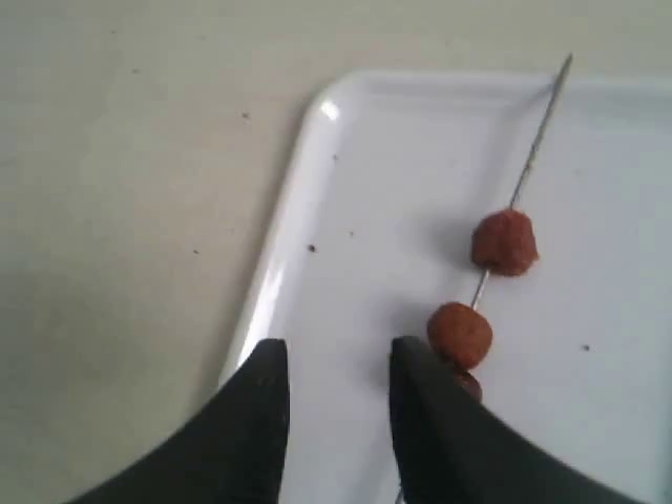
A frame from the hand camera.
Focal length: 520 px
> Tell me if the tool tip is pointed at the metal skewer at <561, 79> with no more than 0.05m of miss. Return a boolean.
False
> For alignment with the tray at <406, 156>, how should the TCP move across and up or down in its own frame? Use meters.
Right 0.035m, up 0.021m
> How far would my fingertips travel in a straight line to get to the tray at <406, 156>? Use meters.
0.151m
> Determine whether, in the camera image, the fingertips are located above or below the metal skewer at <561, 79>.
Below
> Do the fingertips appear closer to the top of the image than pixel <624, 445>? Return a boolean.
True
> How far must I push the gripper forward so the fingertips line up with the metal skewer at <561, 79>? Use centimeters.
14.0cm
